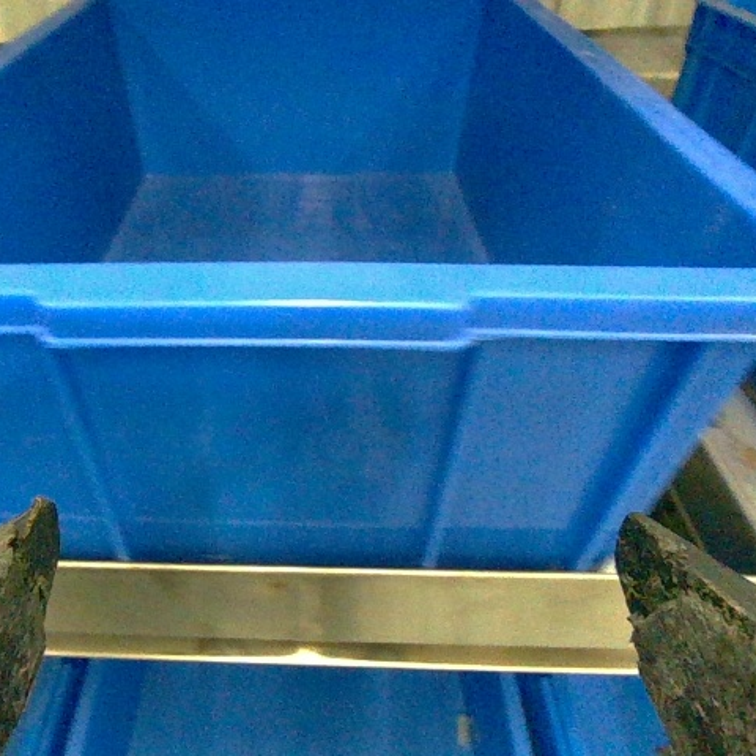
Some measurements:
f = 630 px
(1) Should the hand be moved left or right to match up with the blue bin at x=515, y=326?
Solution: The blue bin at x=515, y=326 lies to the gripper's right.
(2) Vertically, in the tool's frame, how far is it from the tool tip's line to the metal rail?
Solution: Relative to where the jaws point in the wrist view, the metal rail is 16.2 centimeters down.
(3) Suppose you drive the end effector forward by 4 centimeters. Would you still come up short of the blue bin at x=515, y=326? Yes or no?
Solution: yes
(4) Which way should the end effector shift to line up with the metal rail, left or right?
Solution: The metal rail lies to the gripper's left.
